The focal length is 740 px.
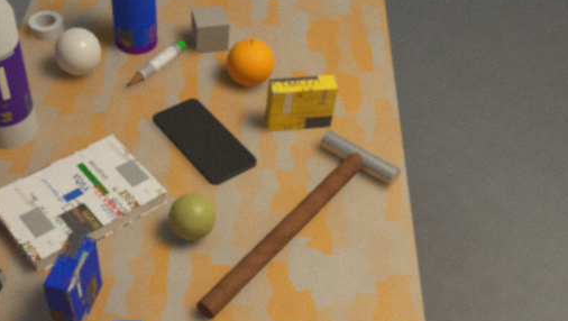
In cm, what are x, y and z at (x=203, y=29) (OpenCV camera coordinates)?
(-12.0, -19.5, 111.7)

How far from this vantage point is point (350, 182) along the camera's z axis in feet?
3.240

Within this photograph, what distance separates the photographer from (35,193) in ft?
2.934

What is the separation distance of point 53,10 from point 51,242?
1.628ft

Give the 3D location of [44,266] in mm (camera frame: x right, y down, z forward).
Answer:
(-279, 123, 841)

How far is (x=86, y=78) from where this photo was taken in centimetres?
108.5

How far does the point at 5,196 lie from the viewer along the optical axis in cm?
88.6

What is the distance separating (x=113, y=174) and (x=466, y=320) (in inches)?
47.51

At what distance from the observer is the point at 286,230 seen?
2.917ft

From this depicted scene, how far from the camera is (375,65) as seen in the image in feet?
3.818

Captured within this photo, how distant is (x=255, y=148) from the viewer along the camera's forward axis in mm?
1015

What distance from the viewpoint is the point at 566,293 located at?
195.0 centimetres

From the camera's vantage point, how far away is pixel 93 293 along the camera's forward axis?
810mm

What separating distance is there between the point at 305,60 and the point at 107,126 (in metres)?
0.329

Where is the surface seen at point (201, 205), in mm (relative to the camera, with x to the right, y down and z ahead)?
(-97, 53, 864)
